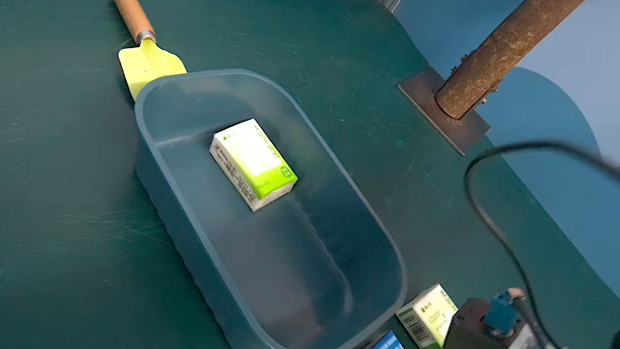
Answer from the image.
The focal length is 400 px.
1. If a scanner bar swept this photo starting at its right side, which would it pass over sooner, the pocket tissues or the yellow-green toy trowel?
the pocket tissues
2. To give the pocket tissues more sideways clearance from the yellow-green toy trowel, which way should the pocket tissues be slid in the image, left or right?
right
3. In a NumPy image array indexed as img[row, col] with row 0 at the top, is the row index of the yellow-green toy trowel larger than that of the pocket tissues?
no
